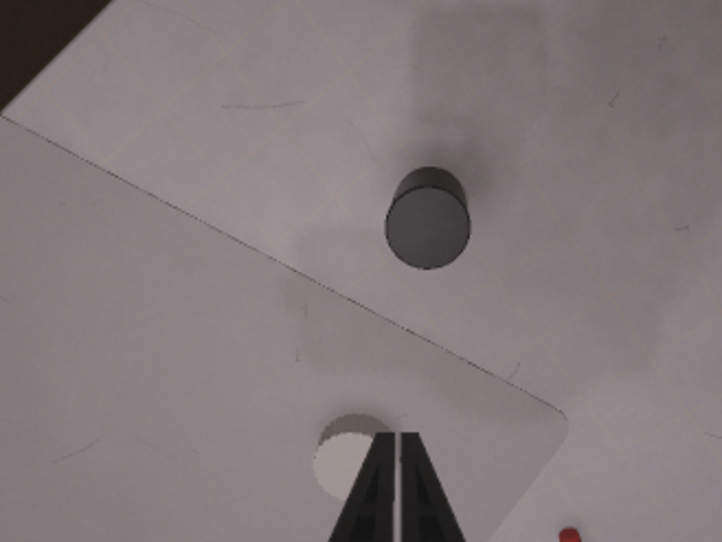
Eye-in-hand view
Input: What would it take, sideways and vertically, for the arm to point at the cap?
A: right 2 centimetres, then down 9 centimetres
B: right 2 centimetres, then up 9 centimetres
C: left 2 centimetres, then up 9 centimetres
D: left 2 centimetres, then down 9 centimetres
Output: D
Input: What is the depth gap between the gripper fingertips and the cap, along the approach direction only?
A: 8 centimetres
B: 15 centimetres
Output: B
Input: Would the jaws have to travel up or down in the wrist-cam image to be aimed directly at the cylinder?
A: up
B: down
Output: A
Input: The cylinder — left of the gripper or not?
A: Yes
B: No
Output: B
